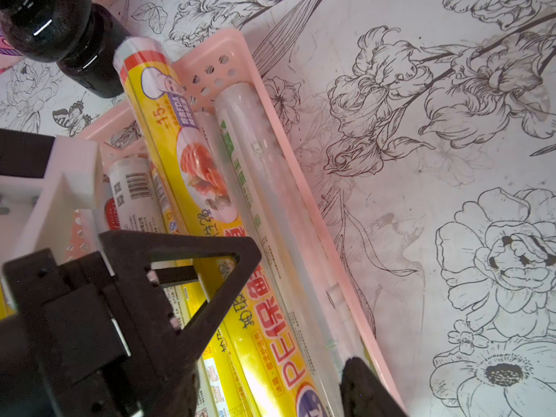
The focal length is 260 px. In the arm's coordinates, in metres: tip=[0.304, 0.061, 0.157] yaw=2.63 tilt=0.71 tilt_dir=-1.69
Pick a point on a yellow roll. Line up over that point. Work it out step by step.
Yellow roll: pixel (261, 372)
Going straight down, the gripper lands at: (317, 326)
Error right in the image ≈ -0.026 m
Error up in the image ≈ -0.018 m
Image right, in the arm's axes = (cos(yaw), sin(yaw)) = (cos(2.63), sin(2.63)) = (-0.872, 0.490)
Image up, in the arm's axes = (-sin(yaw), cos(yaw)) = (-0.490, -0.872)
Move = error right · image right + error up · image up = -0.026 · (-0.872, 0.490) + (-0.018) · (-0.490, -0.872) = (0.031, 0.003) m
Target = tip + move = (0.304, 0.061) + (0.031, 0.003) = (0.335, 0.064) m
Distance to move = √(0.031² + 0.003²) = 0.031 m
Lined up to begin with (within 0.02 m)? 0.031 ≥ 0.02, so no
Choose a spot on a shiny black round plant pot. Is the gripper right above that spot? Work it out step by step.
Shiny black round plant pot: pixel (70, 36)
Going straight down, the gripper lands at: (317, 326)
Error right in the image ≈ -0.243 m
Error up in the image ≈ 0.263 m
Image right, in the arm's axes = (cos(yaw), sin(yaw)) = (cos(2.63), sin(2.63)) = (-0.872, 0.490)
Image up, in the arm's axes = (-sin(yaw), cos(yaw)) = (-0.490, -0.872)
Move = error right · image right + error up · image up = -0.243 · (-0.872, 0.490) + 0.263 · (-0.490, -0.872) = (0.083, -0.348) m
Target = tip + move = (0.304, 0.061) + (0.083, -0.348) = (0.387, -0.287) m
Distance to move = √(0.083² + (-0.348)²) = 0.358 m
Lined up (within 0.02 m)? 0.358 ≥ 0.02, so no
